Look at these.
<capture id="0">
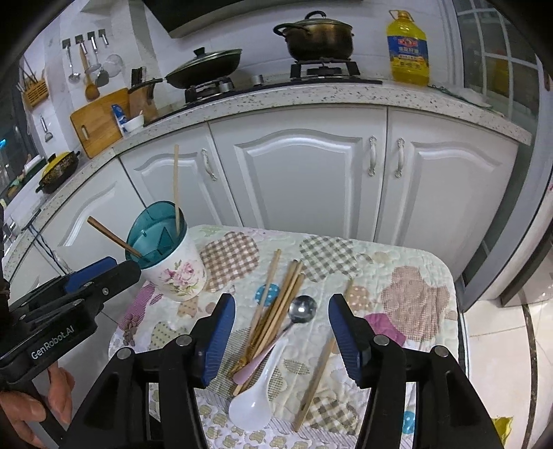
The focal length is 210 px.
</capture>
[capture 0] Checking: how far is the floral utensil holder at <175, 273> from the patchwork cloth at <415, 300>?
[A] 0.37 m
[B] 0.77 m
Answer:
[A] 0.37 m
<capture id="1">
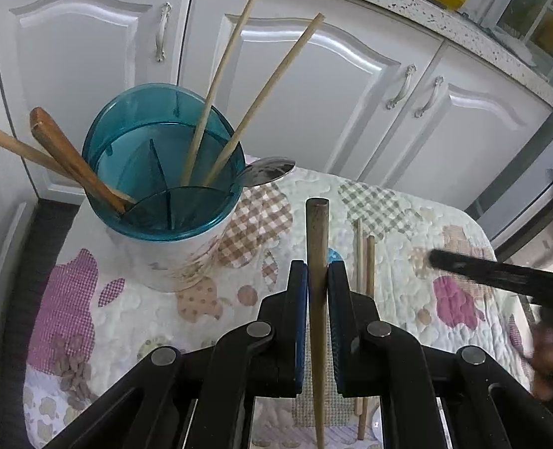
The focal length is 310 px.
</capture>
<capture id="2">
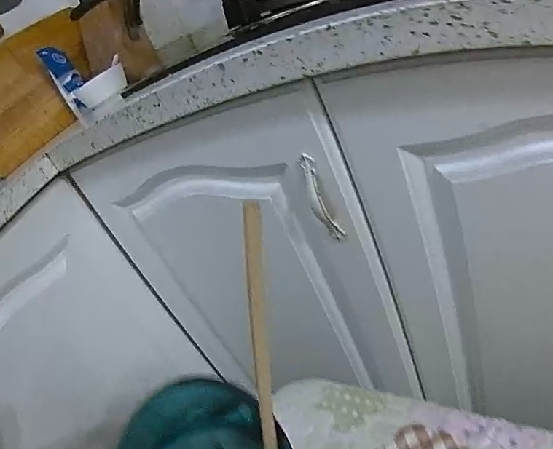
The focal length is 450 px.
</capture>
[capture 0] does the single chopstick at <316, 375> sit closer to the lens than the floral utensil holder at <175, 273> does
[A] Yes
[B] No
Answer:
[A] Yes
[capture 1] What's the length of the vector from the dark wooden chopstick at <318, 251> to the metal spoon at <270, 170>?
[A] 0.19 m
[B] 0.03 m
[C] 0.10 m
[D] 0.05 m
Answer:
[C] 0.10 m
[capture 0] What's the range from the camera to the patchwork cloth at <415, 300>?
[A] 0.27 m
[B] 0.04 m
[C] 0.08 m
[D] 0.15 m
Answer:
[A] 0.27 m
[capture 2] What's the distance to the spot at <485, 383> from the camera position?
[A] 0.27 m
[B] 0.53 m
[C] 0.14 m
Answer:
[B] 0.53 m
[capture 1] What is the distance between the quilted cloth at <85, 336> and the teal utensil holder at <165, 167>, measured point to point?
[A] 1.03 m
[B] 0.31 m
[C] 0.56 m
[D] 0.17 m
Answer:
[D] 0.17 m
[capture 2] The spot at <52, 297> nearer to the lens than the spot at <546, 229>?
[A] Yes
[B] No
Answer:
[B] No
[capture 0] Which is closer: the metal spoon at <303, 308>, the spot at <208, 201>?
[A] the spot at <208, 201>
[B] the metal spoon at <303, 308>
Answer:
[B] the metal spoon at <303, 308>
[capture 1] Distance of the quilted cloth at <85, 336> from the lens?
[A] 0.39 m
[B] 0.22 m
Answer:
[B] 0.22 m
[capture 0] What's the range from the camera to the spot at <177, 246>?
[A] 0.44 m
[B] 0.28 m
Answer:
[B] 0.28 m
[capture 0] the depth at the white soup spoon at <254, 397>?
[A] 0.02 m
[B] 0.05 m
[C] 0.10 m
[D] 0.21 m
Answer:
[D] 0.21 m
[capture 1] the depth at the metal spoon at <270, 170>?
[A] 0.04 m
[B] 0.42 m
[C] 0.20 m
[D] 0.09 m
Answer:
[C] 0.20 m
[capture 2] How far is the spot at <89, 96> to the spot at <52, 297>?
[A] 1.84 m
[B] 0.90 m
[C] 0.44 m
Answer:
[C] 0.44 m
